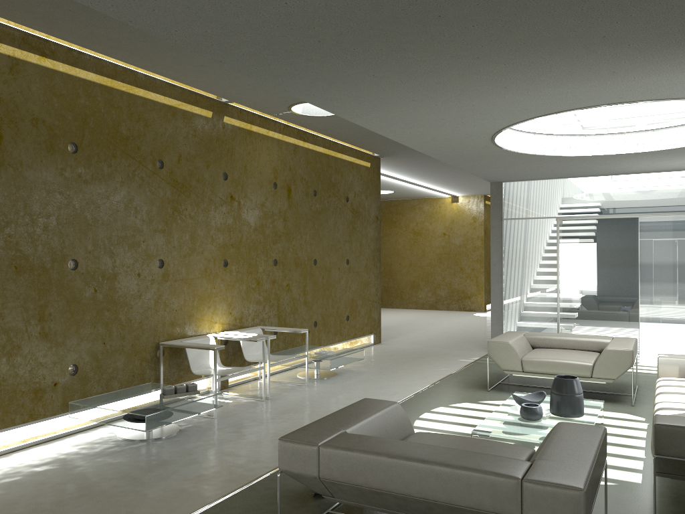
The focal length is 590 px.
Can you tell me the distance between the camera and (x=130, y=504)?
3.60 metres

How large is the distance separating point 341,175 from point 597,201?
3.83 metres

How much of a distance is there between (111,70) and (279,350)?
3981 mm

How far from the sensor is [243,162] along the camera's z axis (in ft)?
23.4

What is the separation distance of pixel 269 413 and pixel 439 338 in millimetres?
6007

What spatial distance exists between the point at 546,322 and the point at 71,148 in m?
6.95

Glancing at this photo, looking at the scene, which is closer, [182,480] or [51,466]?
[182,480]

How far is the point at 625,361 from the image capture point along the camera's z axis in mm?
5988

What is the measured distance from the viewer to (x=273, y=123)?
770cm

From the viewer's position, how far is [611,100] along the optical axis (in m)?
4.56

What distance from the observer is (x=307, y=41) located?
330 centimetres

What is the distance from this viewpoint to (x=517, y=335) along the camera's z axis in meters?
7.05

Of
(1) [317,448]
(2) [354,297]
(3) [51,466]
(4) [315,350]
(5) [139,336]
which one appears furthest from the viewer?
(2) [354,297]

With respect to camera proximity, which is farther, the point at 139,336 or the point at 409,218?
the point at 409,218

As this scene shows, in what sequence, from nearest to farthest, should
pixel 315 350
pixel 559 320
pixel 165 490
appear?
1. pixel 165 490
2. pixel 315 350
3. pixel 559 320

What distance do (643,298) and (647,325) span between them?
0.39 meters

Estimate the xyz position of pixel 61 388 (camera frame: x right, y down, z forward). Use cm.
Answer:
(-236, 110, 497)

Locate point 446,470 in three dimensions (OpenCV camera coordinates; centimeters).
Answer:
(46, 94, 261)

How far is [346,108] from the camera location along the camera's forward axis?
15.7 ft

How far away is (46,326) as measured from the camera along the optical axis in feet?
15.9

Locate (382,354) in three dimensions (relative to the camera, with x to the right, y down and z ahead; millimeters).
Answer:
(624, 1526, 9300)

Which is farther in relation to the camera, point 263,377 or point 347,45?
point 263,377

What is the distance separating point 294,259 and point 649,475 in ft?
16.8
